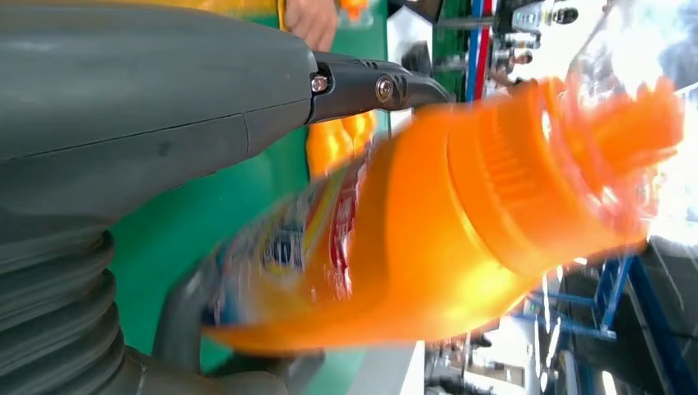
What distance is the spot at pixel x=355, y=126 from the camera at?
664 mm
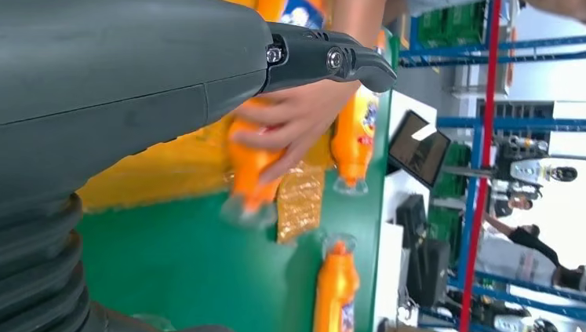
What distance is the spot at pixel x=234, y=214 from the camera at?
442 mm
